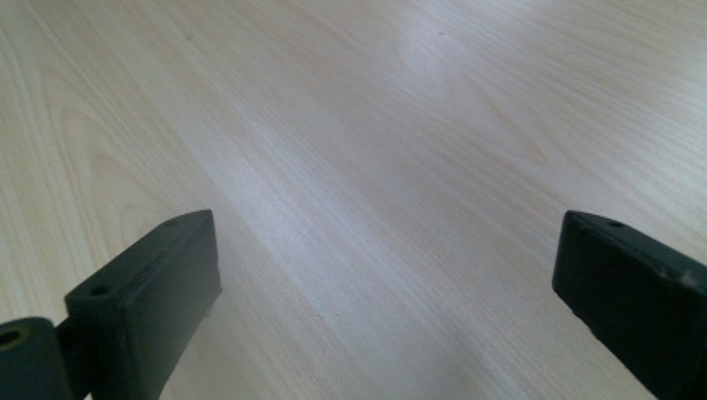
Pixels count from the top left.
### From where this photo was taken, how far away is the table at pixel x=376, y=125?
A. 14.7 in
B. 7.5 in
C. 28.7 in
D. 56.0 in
B

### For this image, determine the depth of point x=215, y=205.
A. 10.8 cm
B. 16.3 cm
B

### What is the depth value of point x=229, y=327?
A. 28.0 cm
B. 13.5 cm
B

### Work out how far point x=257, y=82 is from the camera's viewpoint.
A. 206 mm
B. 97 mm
A

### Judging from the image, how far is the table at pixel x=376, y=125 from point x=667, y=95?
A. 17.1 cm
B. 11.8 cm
A

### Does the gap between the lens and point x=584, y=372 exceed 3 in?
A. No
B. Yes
B

